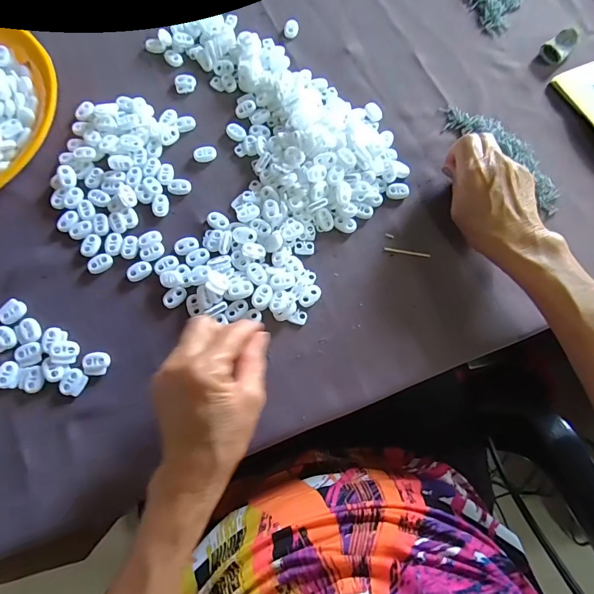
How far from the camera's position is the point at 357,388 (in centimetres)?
33.1

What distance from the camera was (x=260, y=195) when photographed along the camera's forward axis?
1.248 ft

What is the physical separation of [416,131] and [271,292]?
23.9 cm

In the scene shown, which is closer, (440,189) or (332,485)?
(332,485)

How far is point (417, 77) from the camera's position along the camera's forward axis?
43.6 cm

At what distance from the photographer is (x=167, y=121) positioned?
40.5 cm

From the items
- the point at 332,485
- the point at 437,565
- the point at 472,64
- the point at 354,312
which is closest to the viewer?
the point at 437,565

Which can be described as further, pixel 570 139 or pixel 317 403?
pixel 570 139

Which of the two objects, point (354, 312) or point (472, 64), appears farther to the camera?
point (472, 64)

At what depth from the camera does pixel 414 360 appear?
1.133 ft

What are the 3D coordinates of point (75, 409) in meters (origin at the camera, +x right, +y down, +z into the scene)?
(-0.184, 0.094, 0.324)

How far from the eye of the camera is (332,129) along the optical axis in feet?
1.274

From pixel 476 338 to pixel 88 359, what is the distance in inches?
13.46

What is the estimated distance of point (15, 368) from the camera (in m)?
0.330

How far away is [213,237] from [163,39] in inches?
9.97

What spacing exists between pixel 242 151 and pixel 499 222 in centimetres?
25.2

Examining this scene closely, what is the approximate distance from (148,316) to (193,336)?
3.86 inches

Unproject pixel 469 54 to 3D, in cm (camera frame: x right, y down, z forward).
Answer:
(19.9, -28.0, 45.0)

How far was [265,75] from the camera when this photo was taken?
41.4 centimetres

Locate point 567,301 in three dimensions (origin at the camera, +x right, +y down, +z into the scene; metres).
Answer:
(0.207, 0.004, 0.298)

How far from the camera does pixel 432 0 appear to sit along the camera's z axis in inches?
18.69

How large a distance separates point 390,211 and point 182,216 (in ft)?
0.665

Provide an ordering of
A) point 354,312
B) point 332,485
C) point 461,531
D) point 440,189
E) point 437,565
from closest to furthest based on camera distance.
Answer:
point 437,565, point 461,531, point 332,485, point 354,312, point 440,189
